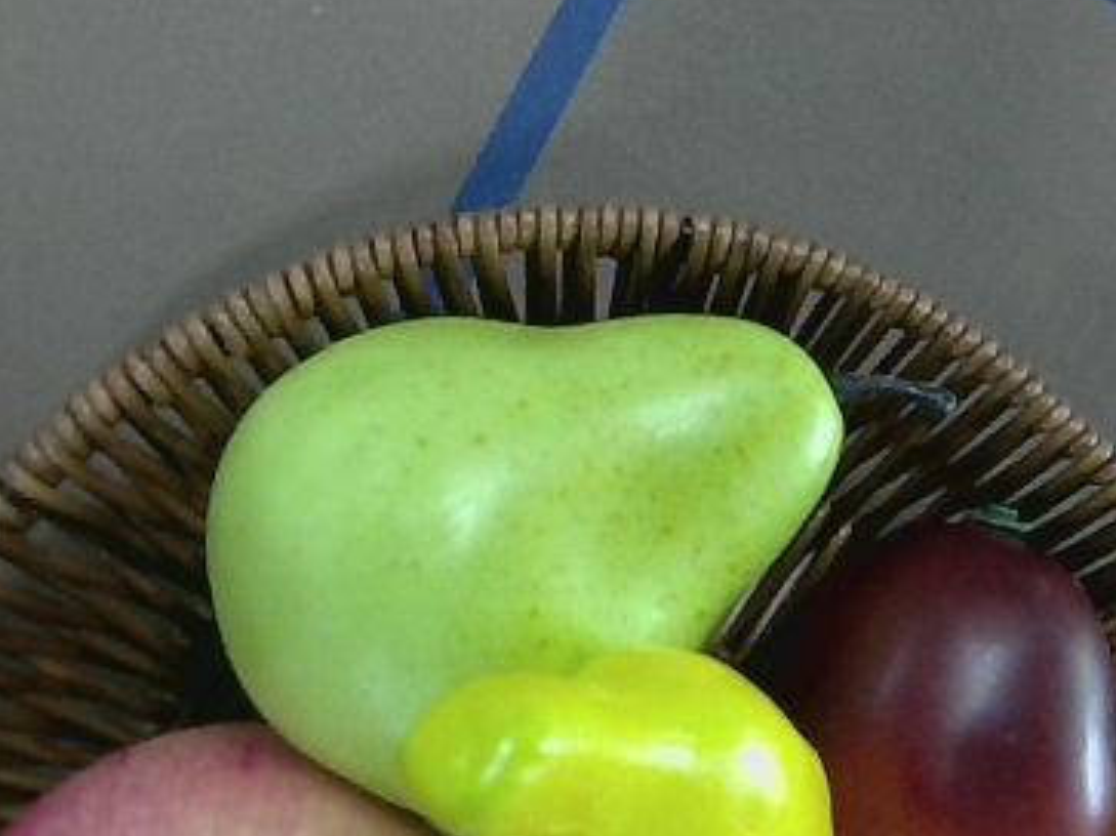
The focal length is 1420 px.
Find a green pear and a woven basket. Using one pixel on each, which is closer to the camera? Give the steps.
Green pear: pixel (462, 499), depth ≈ 18.5 cm
Woven basket: pixel (44, 637), depth ≈ 22.4 cm
Depths: 18.5 < 22.4
Answer: green pear
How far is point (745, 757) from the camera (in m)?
0.17
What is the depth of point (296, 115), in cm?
26.0
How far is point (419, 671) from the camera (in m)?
0.18
